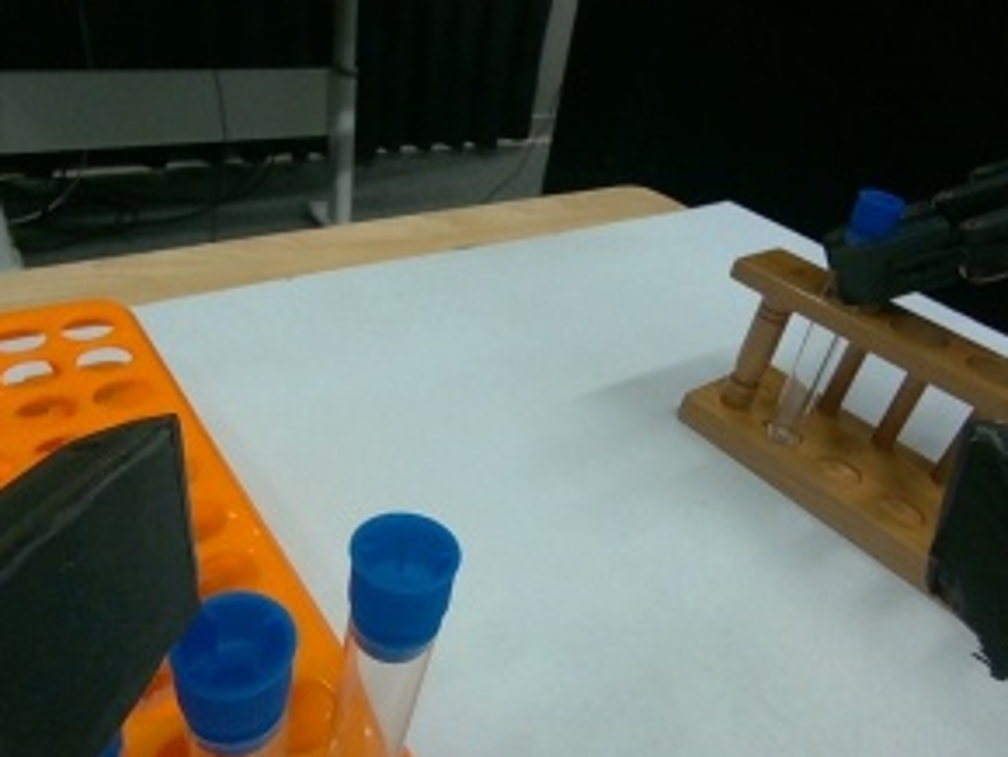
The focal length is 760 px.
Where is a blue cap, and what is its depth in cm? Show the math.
Location: (404, 546)
Opposite edges: (398, 662), (408, 516)
Apparent span = sqrt((408 - 398)^2 + (662 - 516)^2) = 146 px
True span ≈ 2.2 cm
Depth = focal length * true span / apparent span = 760 * 2.2 / 146 = 11.5 cm
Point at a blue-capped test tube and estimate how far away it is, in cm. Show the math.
Location: (231, 658)
Opposite edges: (182, 711), (283, 711)
Apparent span = 283 - 182 = 101 px
True span ≈ 1.3 cm
Depth = focal length * true span / apparent span = 760 * 1.3 / 101 = 9.8 cm
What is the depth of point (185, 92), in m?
1.557
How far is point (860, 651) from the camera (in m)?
0.268
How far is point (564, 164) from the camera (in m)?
1.601
